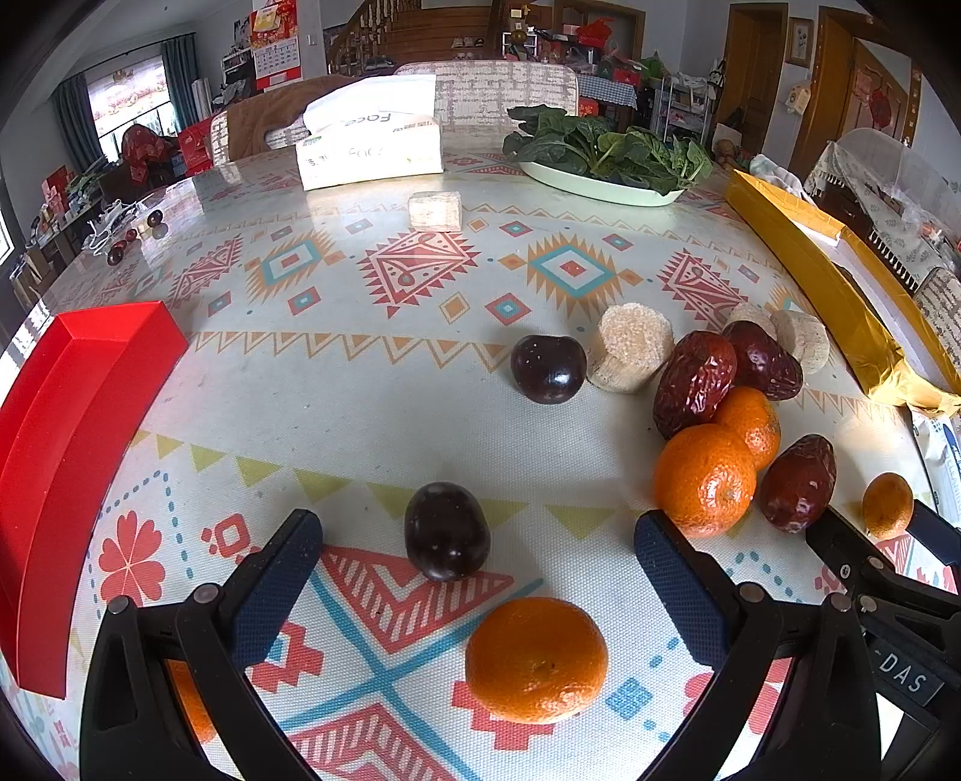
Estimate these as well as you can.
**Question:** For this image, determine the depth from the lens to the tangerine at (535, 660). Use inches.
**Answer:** About 2.6 inches from the camera.

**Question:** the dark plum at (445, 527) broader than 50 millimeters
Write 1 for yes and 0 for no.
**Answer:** 0

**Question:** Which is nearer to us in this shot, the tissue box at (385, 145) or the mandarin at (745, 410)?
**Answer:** The mandarin is nearer the lens.

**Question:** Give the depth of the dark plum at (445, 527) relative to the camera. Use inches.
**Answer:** Roughly 3.6 inches.

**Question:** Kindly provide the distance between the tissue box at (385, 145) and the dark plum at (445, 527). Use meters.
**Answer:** Somewhere around 0.329 meters.

